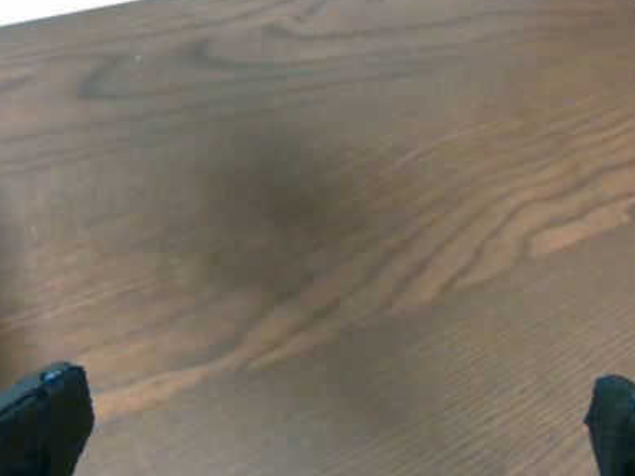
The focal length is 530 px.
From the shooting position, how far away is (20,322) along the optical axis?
13.77 inches

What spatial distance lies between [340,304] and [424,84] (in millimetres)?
219

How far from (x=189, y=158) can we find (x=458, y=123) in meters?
0.226

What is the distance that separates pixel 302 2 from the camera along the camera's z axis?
49.6 centimetres

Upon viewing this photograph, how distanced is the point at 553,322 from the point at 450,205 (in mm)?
114

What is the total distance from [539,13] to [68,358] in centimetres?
51.8

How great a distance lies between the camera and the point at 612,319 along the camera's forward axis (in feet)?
1.263

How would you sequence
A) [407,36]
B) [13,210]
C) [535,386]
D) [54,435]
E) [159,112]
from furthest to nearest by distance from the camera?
[407,36] > [159,112] > [13,210] > [535,386] > [54,435]

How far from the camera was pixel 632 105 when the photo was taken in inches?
18.80

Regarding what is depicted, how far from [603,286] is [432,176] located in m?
0.153

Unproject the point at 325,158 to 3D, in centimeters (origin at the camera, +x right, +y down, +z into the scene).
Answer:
(0.7, -6.4, 42.3)

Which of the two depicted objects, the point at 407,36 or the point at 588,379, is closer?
the point at 588,379

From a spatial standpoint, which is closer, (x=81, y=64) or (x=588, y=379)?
(x=588, y=379)

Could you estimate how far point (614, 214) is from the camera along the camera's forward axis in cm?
42.4

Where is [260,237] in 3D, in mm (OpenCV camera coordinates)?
(-41, -1, 389)

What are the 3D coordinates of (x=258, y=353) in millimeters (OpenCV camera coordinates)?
(-38, 76, 354)

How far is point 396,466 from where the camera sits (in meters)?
0.331

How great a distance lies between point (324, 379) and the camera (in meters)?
0.350

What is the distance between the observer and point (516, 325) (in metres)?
0.377

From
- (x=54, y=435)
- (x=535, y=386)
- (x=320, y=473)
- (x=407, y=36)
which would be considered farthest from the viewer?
(x=407, y=36)

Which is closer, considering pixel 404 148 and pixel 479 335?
pixel 479 335

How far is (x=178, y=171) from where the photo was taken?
40.7cm

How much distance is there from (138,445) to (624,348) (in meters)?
0.334
